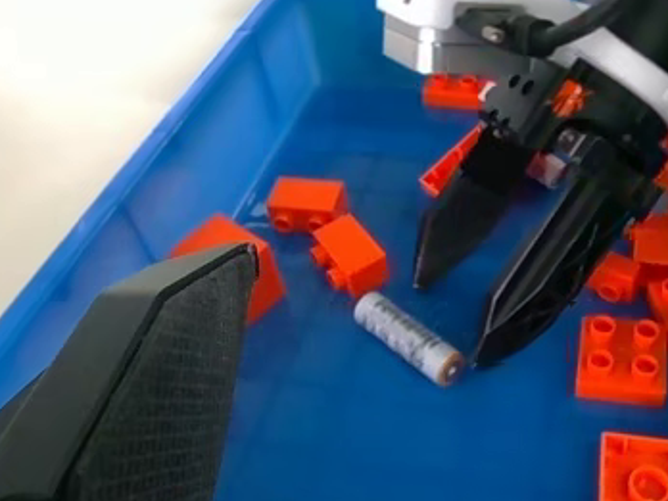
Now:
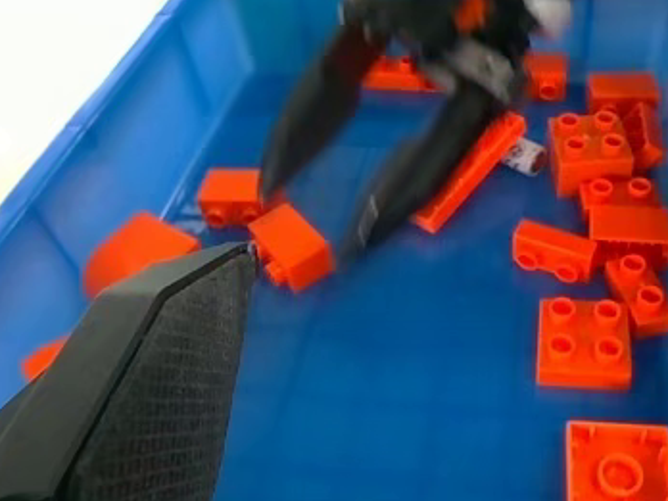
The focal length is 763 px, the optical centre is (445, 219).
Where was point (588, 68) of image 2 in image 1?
hidden
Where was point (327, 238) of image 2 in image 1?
[384, 249]
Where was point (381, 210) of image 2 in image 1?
[433, 227]
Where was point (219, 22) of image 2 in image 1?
[292, 37]
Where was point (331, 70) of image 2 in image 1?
moved
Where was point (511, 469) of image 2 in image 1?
[547, 473]
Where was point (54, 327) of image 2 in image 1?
hidden
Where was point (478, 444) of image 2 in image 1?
[518, 448]
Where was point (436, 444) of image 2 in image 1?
[478, 445]
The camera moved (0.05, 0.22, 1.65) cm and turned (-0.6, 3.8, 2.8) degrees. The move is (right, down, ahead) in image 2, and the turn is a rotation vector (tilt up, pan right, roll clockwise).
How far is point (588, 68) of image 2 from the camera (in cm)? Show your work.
In image 1: hidden, so can't triangulate
Depth ≈ 35.5 cm
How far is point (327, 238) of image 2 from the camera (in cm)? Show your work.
In image 1: (384, 249)
Lens distortion: small
Corrected for the turn = (384, 249) rotated by (0.6, -3.8, -2.8) degrees = (334, 245)
Disparity in x = 334 - 327 = 7 px, too small to triangulate
Depth ≈ 29.3 cm
